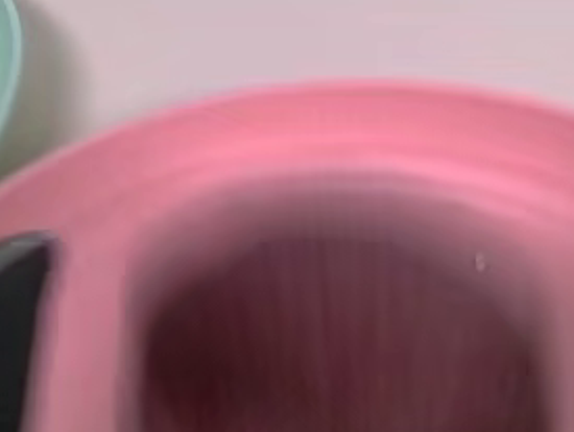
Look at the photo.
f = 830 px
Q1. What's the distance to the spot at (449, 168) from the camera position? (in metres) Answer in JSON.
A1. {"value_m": 0.187}

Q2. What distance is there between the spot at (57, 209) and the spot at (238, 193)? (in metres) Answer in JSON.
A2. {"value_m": 0.040}

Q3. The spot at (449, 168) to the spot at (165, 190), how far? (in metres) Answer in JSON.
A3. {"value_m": 0.064}

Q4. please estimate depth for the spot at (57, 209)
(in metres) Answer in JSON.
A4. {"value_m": 0.176}

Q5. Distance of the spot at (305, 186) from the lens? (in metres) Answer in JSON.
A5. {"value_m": 0.185}

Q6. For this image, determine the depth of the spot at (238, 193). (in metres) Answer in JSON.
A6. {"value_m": 0.185}

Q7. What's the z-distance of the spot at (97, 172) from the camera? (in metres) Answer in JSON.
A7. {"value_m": 0.183}

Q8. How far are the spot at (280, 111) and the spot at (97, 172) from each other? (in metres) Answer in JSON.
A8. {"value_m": 0.045}

